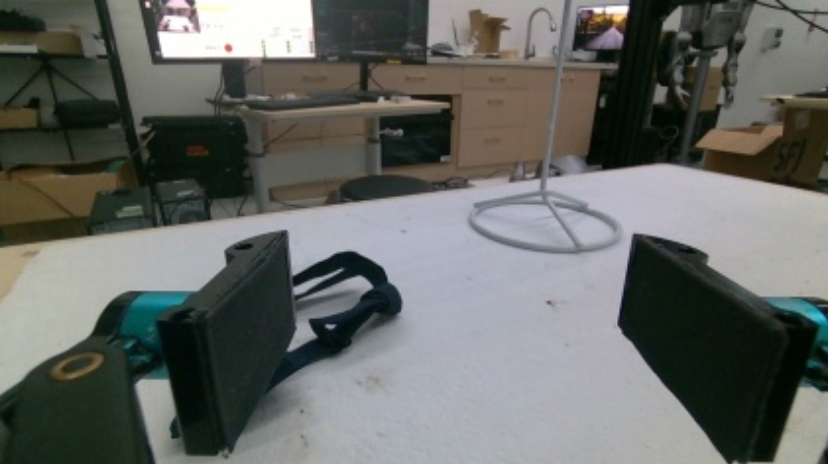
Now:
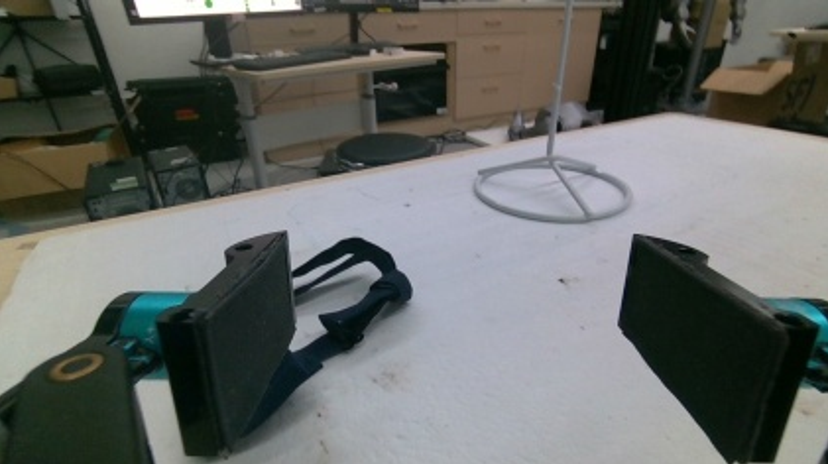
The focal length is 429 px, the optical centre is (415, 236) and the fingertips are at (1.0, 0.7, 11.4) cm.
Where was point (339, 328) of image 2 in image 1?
[328, 332]
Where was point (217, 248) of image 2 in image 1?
[217, 256]
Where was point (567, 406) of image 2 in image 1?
[548, 413]
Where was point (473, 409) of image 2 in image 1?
[454, 413]
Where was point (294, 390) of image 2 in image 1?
[278, 387]
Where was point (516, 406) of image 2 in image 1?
[497, 411]
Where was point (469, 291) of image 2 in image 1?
[457, 308]
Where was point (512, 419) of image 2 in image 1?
[492, 424]
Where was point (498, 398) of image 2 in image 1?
[480, 404]
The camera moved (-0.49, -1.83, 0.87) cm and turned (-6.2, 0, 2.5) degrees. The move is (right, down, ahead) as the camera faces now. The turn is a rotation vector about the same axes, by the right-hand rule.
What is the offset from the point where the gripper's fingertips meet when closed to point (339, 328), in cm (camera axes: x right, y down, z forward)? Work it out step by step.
In image 1: (328, 332)
Lens distortion: small
With the camera's turn undone = (328, 332) rotated by (6.2, 0, -2.5) degrees = (333, 288)
Disparity in y = 288 - 328 = -40 px
Pixels from centre = 288 - 236 = 52 px
Depth = (focal length · move down - pixels from centre · move ahead) / disparity = (429 · (-1.83) - 52 · 0.87) / (-40) = (-785.07 - 45.24) / (-40) = -830.31 / (-40) = 20.8 cm
Right of the camera = (x - centre x) · depth / focal length = (339 - 415) · 20.8 / 429 = -3.7 cm
Down from the camera = (y - centre y) · depth / focal length = (328 - 236) · 20.8 / 429 = 4.5 cm
From the fingertips = (right, down, depth) - fingertips = (-3.7, 4.5, 20.8) - (1.0, 0.7, 11.4) = (-4.7, 3.8, 9.4) cm
Would closing now pinch that exact spot? no
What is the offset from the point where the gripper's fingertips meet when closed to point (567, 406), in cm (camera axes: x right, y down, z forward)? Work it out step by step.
In image 1: (548, 413)
Lens distortion: small
With the camera's turn undone = (548, 413) rotated by (6.2, 0, -2.5) degrees = (549, 355)
Disparity in y = 355 - 406 = -51 px
Pixels from centre = 355 - 236 = 119 px
Depth = (focal length · move down - pixels from centre · move ahead) / disparity = (429 · (-1.83) - 119 · 0.87) / (-51) = (-785.07 - 103.53) / (-51) = -888.6 / (-51) = 17.4 cm
Right of the camera = (x - centre x) · depth / focal length = (567 - 415) · 17.4 / 429 = 6.2 cm
Down from the camera = (y - centre y) · depth / focal length = (406 - 236) · 17.4 / 429 = 6.9 cm
From the fingertips = (right, down, depth) - fingertips = (6.2, 6.9, 17.4) - (1.0, 0.7, 11.4) = (5.2, 6.2, 6.0) cm
Would closing now pinch that exact spot? no
